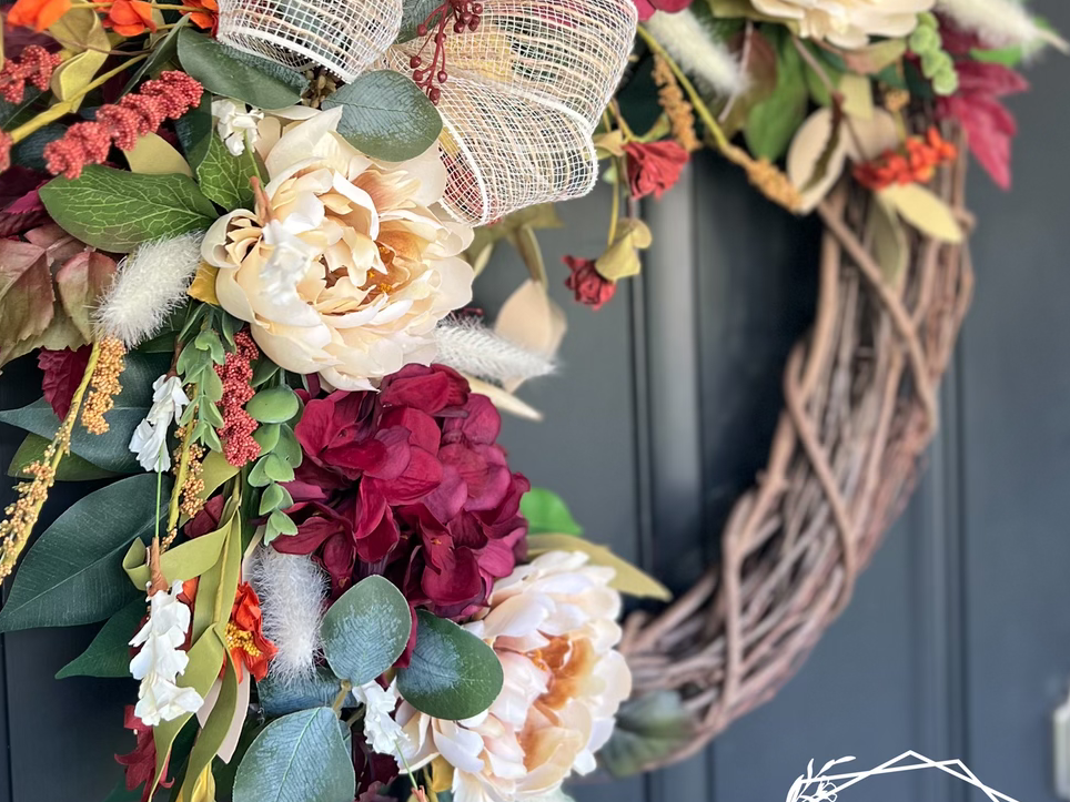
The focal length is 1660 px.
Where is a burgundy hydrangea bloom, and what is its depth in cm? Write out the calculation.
Location: (407, 490)
Edges: (309, 396), (496, 577)
Size in the image = √((496 - 309)² + (577 - 396)²) = 260 px
True size ≈ 10.4 cm
Distance from the camera = focal length · true size / size in the image = 1660 · 10.4 / 260 = 66.4 cm
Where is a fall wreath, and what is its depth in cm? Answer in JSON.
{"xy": [422, 127], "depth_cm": 60.9}
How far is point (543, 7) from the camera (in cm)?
65.8
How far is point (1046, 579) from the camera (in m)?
1.03
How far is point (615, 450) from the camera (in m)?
0.86
